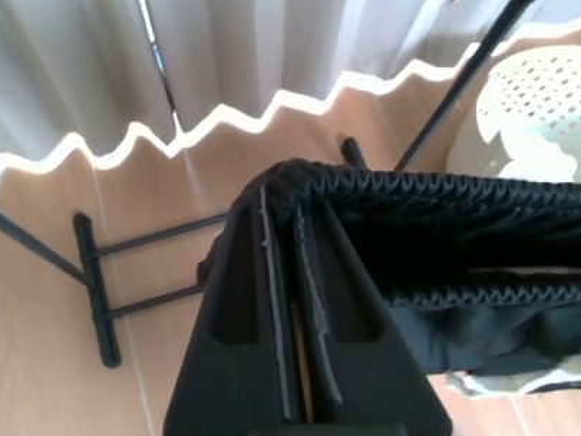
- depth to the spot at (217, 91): 116.0 cm.
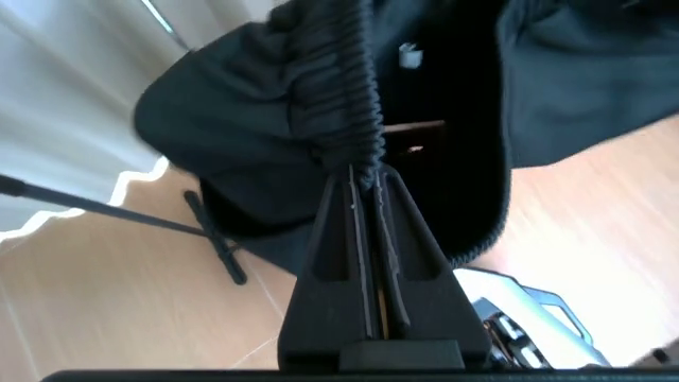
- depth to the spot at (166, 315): 119.4 cm.
